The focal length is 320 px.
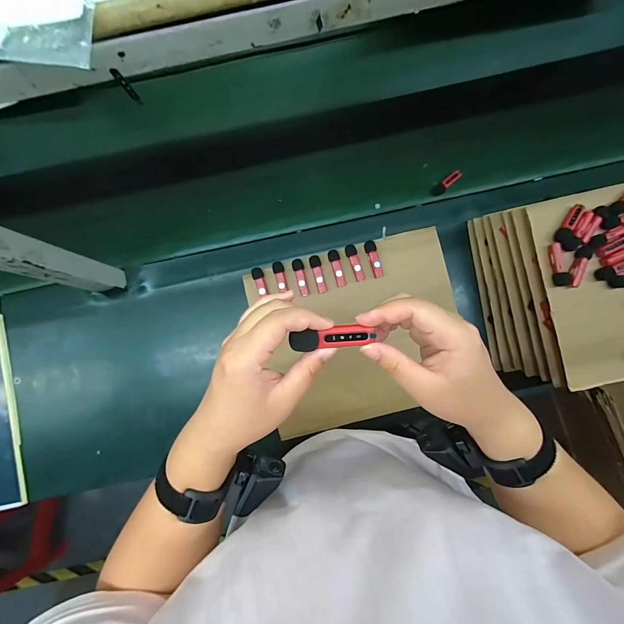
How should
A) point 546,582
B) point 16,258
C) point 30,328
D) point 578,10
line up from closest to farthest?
1. point 546,582
2. point 16,258
3. point 30,328
4. point 578,10

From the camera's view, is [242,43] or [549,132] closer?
[242,43]

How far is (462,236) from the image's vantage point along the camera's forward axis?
0.639 m

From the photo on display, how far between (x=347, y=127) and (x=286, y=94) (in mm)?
164

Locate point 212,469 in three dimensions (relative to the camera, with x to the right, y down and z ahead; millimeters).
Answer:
(-76, 120, 245)

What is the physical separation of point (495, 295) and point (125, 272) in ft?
2.334

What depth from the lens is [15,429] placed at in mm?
626

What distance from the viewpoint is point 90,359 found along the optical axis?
25.06 inches

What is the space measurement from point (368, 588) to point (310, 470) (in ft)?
0.429

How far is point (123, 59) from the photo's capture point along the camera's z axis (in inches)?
8.81

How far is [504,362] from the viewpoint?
60.0 centimetres

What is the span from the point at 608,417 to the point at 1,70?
101.8 centimetres

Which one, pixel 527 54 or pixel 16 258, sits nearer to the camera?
pixel 16 258

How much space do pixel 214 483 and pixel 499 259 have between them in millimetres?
571

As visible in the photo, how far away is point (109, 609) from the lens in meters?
0.240

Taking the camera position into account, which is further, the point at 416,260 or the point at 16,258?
the point at 416,260

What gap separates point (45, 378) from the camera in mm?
631

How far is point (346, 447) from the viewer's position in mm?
355

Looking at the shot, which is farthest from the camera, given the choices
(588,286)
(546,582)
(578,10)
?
(578,10)

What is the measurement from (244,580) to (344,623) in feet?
0.225

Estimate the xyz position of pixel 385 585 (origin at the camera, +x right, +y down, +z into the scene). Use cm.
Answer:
(4.5, 16.7, 19.6)

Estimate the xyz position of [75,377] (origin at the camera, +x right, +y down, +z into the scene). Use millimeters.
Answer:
(-467, 129, 633)

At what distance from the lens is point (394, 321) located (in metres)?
0.231
